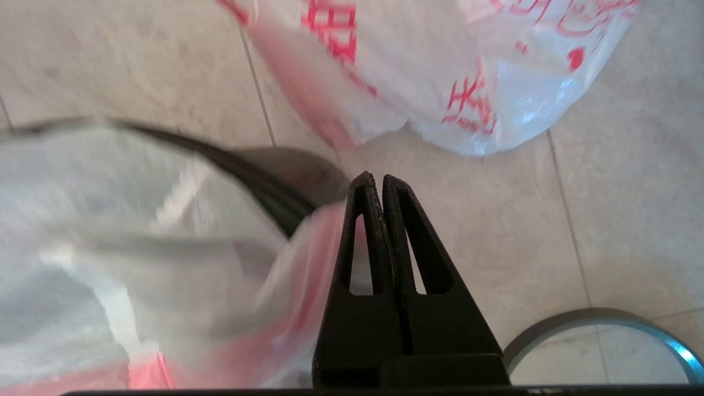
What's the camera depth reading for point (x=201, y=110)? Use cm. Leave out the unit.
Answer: 41.1
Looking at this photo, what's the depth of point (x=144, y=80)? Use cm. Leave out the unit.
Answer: 41.3
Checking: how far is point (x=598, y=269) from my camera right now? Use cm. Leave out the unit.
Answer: 39.6
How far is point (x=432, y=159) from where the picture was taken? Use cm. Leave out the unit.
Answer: 39.4
